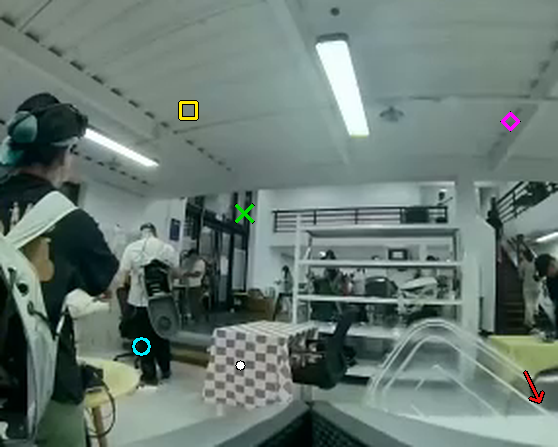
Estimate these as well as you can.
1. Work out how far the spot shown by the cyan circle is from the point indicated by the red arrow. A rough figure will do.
3.6 m.
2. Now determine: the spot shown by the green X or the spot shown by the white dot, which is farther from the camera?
The spot shown by the green X.
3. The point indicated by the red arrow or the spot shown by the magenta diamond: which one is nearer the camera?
The point indicated by the red arrow.
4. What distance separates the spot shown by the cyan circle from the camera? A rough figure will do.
3.1 m.
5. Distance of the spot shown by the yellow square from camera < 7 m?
Yes.
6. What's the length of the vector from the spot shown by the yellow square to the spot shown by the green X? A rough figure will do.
3.2 m.
